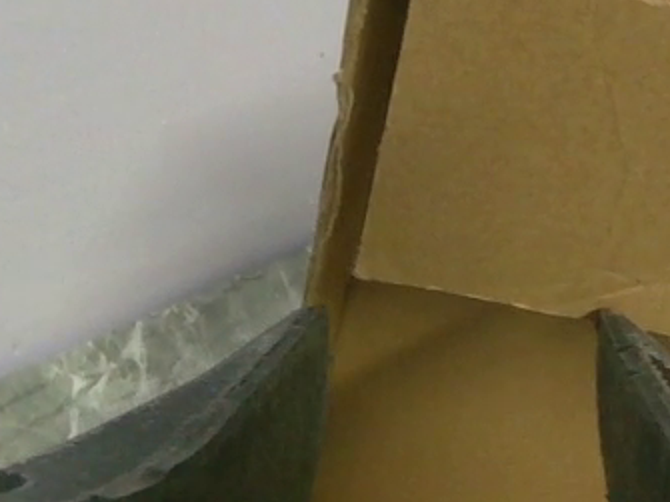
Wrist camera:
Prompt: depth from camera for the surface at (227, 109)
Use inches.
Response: 14 in, roughly.

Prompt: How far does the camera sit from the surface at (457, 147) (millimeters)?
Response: Approximately 126 mm.

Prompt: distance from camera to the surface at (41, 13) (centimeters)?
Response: Close to 28 cm.

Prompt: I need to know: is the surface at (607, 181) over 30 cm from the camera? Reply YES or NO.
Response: NO

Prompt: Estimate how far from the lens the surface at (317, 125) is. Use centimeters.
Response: The camera is 38 cm from the surface at (317, 125).

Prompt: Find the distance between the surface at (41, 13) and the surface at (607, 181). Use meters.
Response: approx 0.21 m

